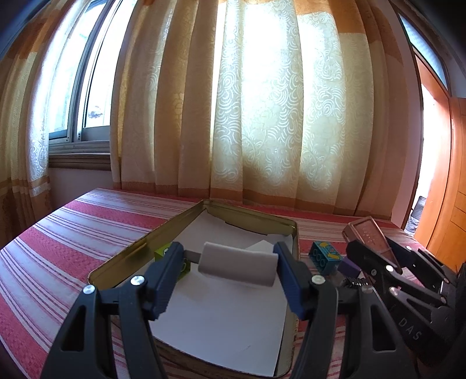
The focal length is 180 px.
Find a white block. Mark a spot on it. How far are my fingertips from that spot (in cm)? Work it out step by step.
Where the fingertips would meet: pixel (227, 245), depth ≈ 13.1 cm
White block: pixel (237, 264), depth ≈ 10.0 cm
Ahead = object depth - fingertip depth = 10.0 - 13.1 = -3.1 cm
Right of the fingertips ≈ 0.6 cm
Down from the fingertips ≈ 0.3 cm
Total distance = sqrt(ahead^2 + right^2 + down^2) = sqrt((-3.1)^2 + 0.6^2 + 0.3^2) = 3.2 cm
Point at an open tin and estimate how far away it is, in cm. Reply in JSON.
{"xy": [250, 217], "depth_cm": 35.1}
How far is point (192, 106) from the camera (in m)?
0.399
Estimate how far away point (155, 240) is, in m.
0.234
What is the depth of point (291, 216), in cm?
47.4
